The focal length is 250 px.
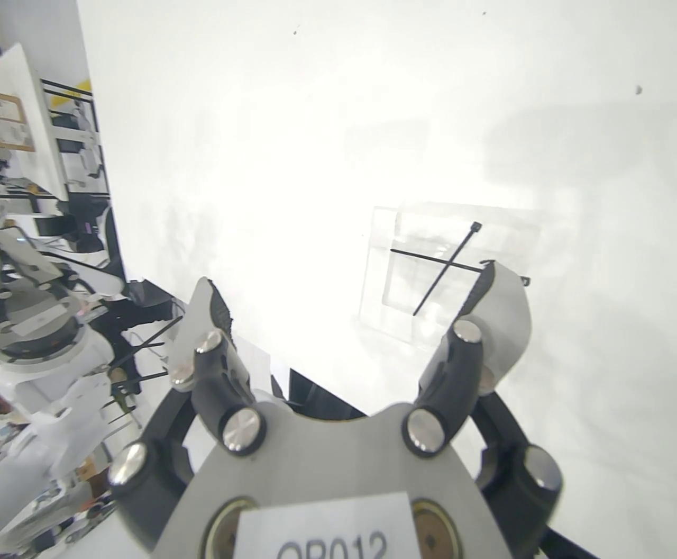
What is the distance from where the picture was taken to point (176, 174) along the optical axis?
36.8 centimetres

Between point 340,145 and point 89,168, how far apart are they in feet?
10.817

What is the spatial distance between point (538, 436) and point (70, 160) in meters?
3.861

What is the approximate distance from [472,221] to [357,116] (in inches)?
4.94

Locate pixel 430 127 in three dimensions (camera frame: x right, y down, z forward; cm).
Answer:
(6.3, -10.0, 17.3)

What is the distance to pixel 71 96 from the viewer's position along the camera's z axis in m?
1.782

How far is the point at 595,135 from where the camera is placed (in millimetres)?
131

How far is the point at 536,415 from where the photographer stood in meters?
0.172

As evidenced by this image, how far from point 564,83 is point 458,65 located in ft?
0.199

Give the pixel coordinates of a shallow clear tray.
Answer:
(370, 276)

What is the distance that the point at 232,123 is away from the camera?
0.916 ft

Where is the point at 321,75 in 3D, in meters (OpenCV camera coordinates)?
(-0.019, -0.167, 0.208)

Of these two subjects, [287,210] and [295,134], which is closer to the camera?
[295,134]

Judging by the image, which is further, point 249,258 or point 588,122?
point 249,258

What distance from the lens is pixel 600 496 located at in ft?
0.525

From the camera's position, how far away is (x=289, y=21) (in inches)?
8.40

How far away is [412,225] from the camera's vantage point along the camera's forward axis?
0.193m

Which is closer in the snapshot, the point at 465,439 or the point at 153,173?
the point at 465,439
